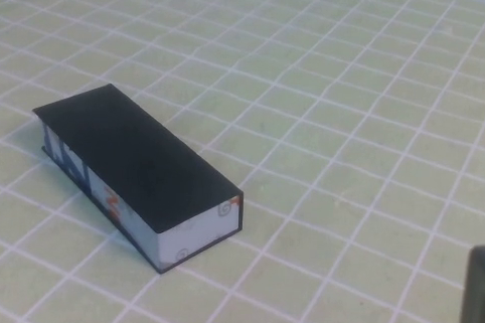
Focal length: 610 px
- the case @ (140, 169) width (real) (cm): 7
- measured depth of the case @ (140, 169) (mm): 410
